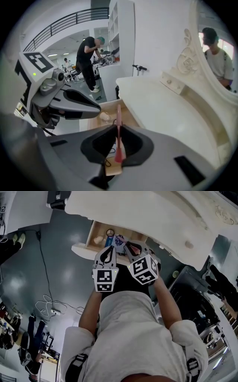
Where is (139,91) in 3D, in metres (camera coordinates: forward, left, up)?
(0.279, -0.100, 0.024)

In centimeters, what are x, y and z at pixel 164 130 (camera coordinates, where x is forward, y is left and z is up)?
(12.6, -13.6, -10.4)

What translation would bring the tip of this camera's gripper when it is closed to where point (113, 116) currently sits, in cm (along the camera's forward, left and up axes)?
(21.8, 3.0, -6.9)

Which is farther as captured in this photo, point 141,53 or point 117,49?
point 117,49

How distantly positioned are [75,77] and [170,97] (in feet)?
12.430

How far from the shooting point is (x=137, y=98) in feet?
0.784

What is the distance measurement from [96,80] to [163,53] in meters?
2.304

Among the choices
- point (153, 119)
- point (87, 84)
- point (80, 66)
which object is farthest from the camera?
point (87, 84)

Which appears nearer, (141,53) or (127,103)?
(127,103)

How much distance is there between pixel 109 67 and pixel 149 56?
23.25 inches

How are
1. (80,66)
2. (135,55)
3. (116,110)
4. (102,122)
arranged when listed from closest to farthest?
(102,122) < (116,110) < (135,55) < (80,66)

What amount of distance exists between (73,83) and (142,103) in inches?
128.25

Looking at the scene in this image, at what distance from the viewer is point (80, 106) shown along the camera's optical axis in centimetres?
9.6

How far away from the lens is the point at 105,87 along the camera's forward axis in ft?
3.414

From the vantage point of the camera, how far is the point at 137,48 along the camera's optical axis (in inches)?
26.34

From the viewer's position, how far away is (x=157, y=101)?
22.1 centimetres

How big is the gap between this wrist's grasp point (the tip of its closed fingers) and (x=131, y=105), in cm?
12.0

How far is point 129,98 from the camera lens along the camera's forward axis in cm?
24.3

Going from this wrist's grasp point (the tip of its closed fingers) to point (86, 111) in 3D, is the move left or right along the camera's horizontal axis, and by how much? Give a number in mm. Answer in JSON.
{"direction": "left", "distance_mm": 57}

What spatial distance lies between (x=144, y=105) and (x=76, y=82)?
320.2 centimetres

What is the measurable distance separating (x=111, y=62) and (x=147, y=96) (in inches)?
35.70

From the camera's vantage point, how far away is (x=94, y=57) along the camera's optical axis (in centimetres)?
210.4

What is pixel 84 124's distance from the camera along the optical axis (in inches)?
7.41

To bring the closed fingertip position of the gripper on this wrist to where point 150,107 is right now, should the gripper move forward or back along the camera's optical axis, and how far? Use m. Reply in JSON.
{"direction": "forward", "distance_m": 0.092}

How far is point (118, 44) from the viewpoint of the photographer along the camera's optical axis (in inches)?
41.27

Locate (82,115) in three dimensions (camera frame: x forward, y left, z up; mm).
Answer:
(96, 74, -39)
